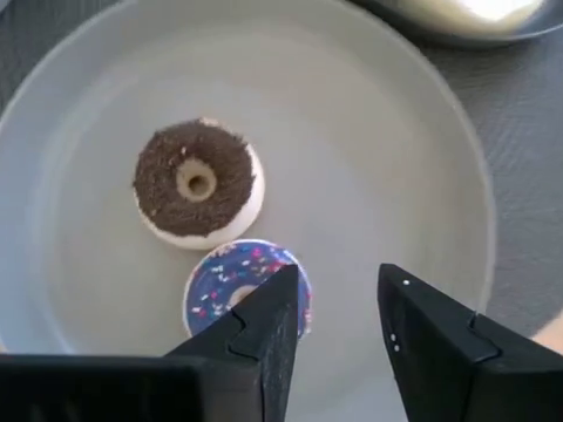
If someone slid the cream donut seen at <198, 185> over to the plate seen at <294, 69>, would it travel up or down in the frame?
up
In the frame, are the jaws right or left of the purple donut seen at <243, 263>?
right
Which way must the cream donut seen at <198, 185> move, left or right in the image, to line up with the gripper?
right
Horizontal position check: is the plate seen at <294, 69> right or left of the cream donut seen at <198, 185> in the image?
right
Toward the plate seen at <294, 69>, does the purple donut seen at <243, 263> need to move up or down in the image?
up
